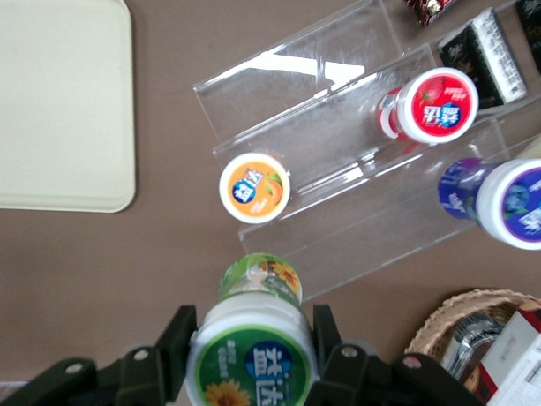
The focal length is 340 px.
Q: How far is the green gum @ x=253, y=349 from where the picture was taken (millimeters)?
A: 130
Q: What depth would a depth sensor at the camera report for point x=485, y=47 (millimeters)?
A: 264
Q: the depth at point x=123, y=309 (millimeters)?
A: 470
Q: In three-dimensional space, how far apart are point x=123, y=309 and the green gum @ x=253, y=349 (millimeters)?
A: 402
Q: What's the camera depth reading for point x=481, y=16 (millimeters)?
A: 261
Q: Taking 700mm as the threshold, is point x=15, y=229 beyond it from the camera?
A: No
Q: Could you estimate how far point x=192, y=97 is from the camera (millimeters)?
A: 420
